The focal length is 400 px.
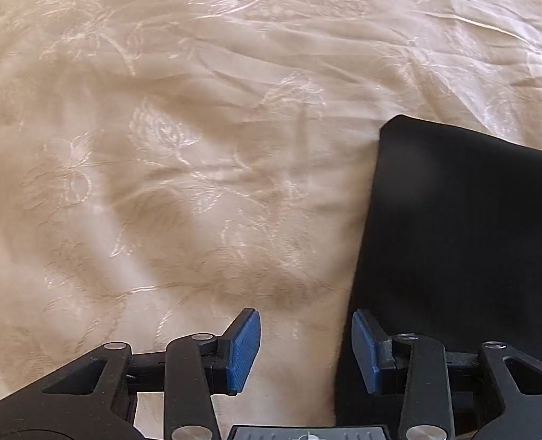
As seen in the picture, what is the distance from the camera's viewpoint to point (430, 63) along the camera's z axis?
0.289 metres

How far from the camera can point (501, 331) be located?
0.176 metres

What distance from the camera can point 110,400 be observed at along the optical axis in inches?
2.76

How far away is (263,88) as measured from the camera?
280 mm

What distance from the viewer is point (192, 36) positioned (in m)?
0.308

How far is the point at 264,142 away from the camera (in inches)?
10.33

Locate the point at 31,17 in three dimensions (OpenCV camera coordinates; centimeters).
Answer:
(-28.2, -23.1, 35.0)

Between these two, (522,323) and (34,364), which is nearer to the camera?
(522,323)

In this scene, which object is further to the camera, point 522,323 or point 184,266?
point 184,266

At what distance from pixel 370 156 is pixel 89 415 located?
0.758 feet

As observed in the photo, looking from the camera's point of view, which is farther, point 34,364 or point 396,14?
point 396,14

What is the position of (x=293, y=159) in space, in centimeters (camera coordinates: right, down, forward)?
(1.5, -4.0, 25.6)

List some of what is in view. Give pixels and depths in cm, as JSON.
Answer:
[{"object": "black pants", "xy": [514, 256], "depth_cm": 19.6}, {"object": "cream bedspread", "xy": [151, 112], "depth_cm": 27.9}]

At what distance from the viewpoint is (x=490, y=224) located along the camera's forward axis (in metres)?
0.205

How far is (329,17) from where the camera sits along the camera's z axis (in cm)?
32.0

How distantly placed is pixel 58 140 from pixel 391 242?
253 mm

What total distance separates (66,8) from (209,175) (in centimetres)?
29.8

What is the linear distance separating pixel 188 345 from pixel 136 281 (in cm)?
13.7
